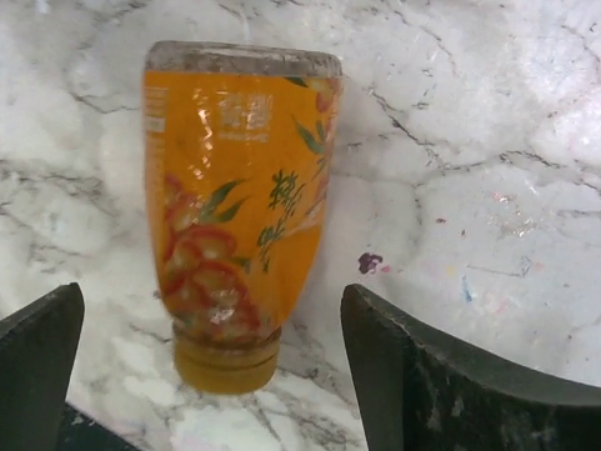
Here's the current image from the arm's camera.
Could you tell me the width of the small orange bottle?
roughly 5.6 cm
